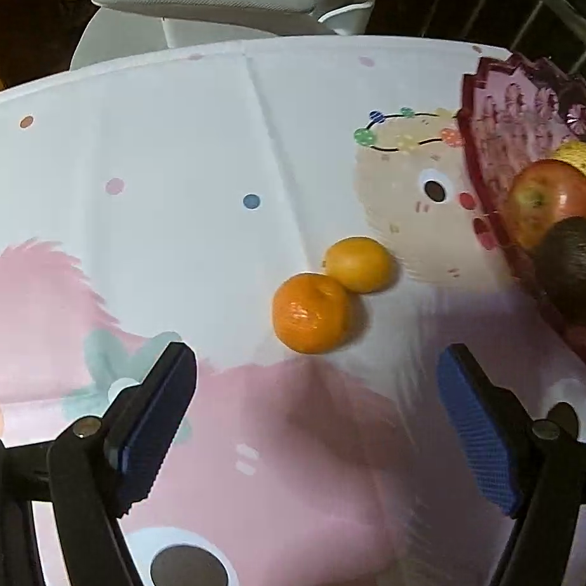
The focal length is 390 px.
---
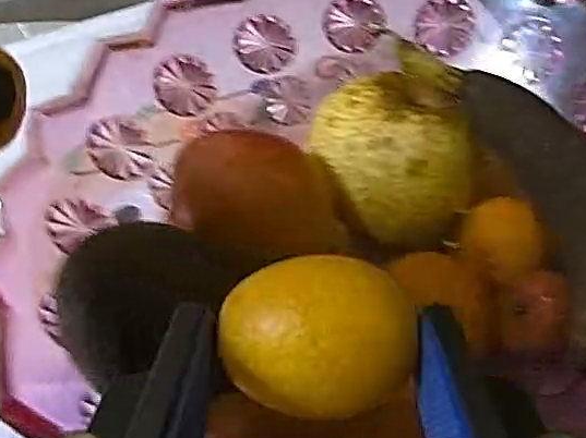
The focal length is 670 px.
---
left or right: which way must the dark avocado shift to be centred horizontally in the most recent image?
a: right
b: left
a
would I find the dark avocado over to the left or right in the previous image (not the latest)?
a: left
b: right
b
